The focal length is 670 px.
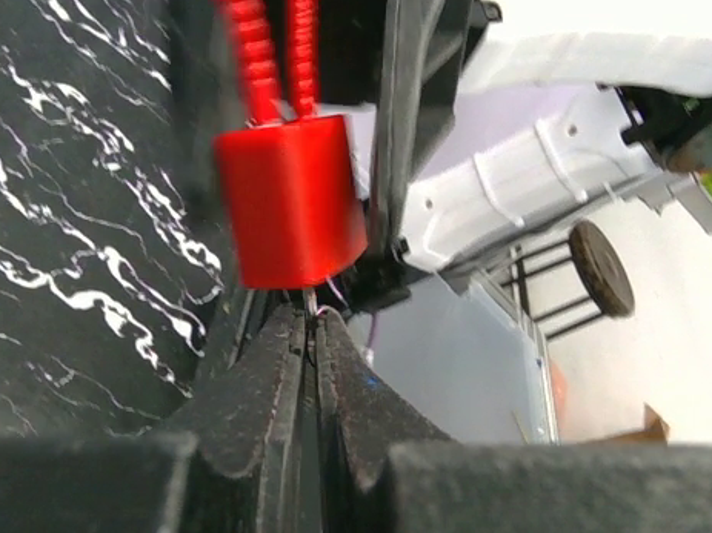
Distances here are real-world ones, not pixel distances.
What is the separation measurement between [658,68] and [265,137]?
324mm

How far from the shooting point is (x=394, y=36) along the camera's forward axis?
0.448ft

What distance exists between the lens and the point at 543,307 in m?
2.68

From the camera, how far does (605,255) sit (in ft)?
7.16

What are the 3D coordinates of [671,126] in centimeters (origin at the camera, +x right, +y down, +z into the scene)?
(20.2, -9.0, 43.3)

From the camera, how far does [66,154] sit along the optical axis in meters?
0.50

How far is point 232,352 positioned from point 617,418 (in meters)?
2.38

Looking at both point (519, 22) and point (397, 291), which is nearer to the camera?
point (519, 22)

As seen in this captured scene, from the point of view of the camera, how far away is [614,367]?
2.71 metres

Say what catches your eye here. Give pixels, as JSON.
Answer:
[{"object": "key", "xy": [309, 307]}]

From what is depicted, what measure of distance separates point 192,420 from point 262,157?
0.175 feet

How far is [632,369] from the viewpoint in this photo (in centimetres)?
266.4

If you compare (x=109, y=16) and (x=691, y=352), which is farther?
(x=691, y=352)

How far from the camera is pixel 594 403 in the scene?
269.2cm

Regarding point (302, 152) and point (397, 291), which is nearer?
point (302, 152)

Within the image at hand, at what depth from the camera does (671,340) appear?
2633 mm

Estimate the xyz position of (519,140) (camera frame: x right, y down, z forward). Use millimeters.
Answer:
(124, -97, 512)
